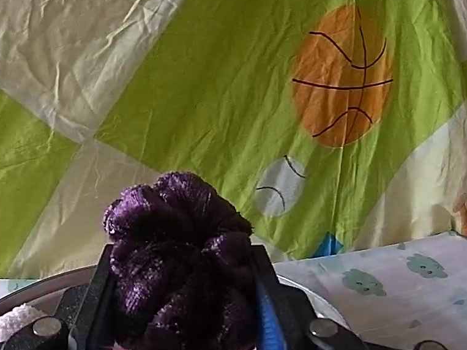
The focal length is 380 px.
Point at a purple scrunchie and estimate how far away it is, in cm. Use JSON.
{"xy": [182, 249], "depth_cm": 10.1}
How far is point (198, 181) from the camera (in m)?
0.12
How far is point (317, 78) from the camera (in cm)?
39.7
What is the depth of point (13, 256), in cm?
42.6
